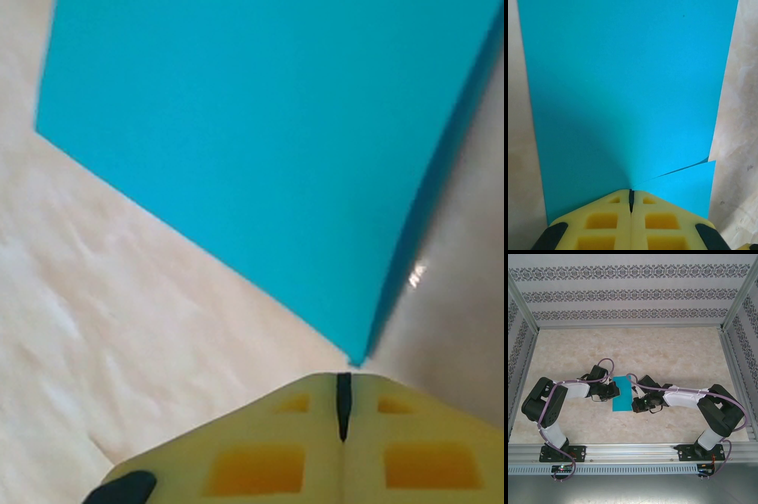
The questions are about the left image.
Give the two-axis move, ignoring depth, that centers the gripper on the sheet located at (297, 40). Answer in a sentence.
To face the sheet located at (297, 40) head-on, the hand should translate 0.8 centimeters to the left and 4.9 centimeters up.
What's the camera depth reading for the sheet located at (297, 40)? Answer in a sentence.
The estimated depth of the sheet located at (297, 40) from the camera is 10.4 centimeters.
